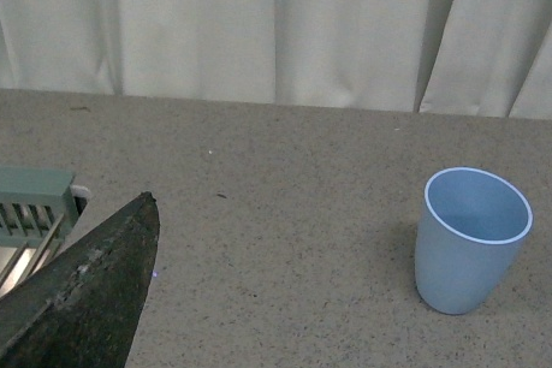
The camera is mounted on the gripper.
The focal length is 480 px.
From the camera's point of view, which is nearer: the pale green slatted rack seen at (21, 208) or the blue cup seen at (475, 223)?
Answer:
Closer: the blue cup
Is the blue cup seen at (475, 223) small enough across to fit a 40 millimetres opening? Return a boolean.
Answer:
False
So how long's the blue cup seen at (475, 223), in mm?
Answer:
117 millimetres, roughly.
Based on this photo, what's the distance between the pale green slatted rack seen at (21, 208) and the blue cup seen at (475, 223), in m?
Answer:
Best guess: 0.443 metres.
